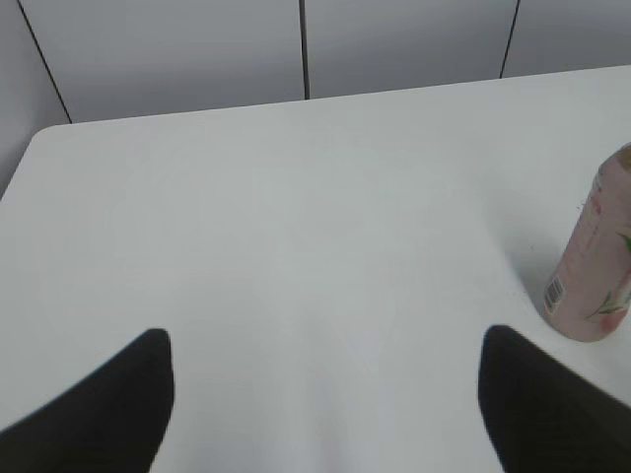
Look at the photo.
**Question:** If the hand keeps moving straight where it points, how far until the fingertips are level with the bottle?
**Answer:** ~22.5 centimeters

**Question:** How far is the bottle displaced sideways from the gripper fingers?
**Answer:** Right: 19.9 centimeters

